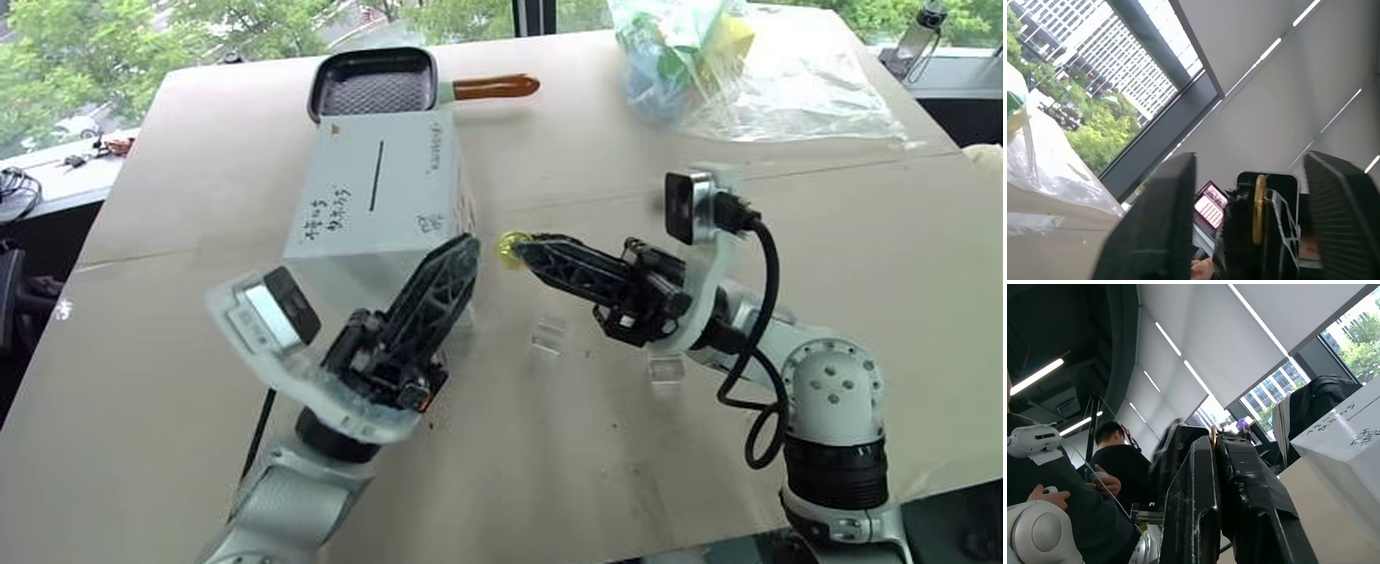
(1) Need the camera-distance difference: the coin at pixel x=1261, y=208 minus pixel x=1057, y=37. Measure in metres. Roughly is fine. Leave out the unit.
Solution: -1.34
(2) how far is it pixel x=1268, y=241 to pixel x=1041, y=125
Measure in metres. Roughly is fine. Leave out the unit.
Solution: 0.66
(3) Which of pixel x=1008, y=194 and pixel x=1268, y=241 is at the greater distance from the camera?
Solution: pixel x=1008, y=194
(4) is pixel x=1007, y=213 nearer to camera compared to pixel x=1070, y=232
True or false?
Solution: True.
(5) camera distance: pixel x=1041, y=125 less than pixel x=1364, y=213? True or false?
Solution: False.
